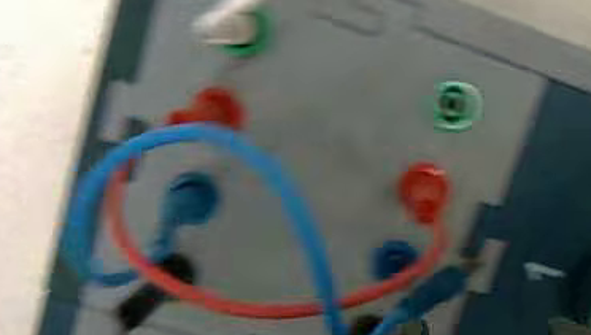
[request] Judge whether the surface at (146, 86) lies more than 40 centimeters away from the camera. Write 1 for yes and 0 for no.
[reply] 0
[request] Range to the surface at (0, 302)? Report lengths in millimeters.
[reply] Approximately 302 millimeters.
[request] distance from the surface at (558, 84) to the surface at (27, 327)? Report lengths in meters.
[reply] Approximately 0.234 meters.
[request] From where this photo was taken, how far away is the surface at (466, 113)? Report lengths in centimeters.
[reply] Approximately 17.8 centimeters.
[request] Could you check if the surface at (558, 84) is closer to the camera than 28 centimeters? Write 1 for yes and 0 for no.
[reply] 1
